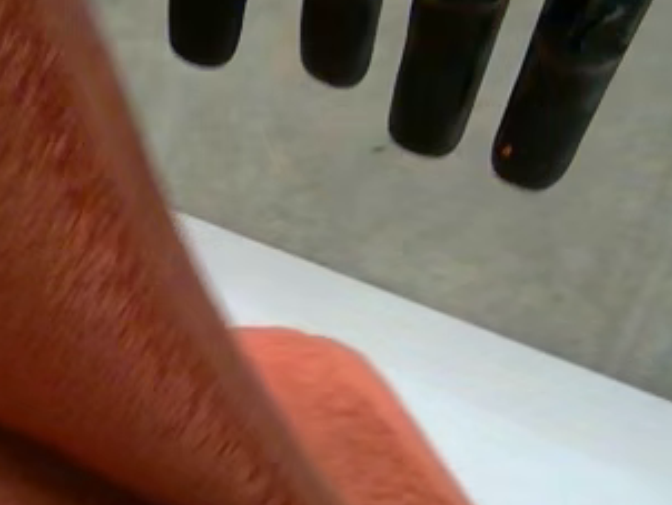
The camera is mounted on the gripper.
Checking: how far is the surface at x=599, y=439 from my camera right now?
467 mm.
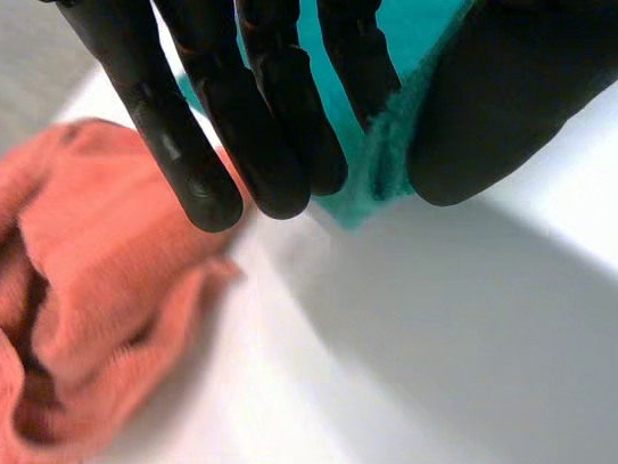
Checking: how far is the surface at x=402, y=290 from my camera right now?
203 mm.
